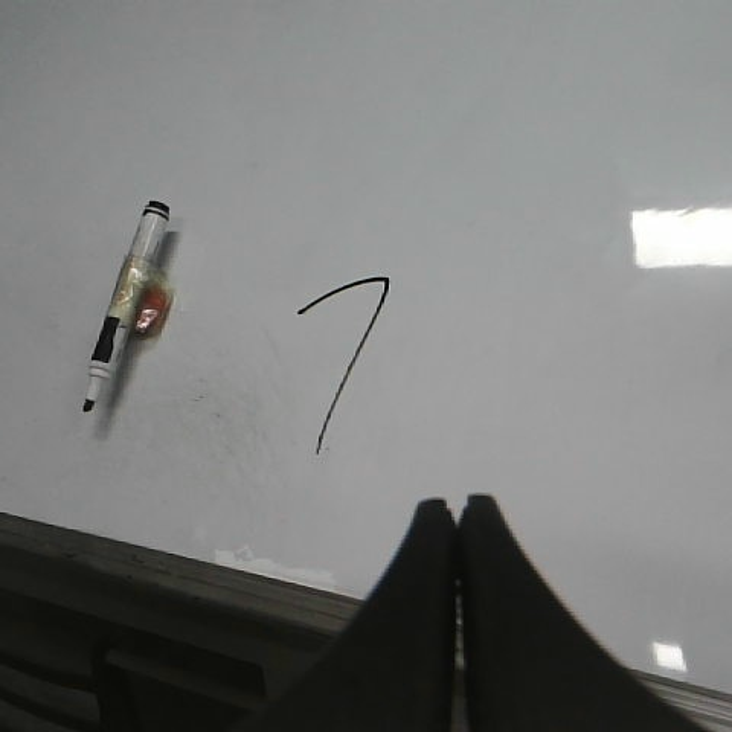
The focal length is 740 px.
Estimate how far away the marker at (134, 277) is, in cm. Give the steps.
Actual size ≈ 13.6 cm
Edges: (84, 410), (162, 203)
Size in pixels = sqrt((162 - 84)^2 + (410 - 203)^2) = 221 px
Distance from the camera = focal length * actual size / size in pixels = 740 * 13.6 / 221 = 45.5 cm
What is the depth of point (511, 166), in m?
0.418
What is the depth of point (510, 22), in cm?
45.5
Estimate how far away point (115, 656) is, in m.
0.522
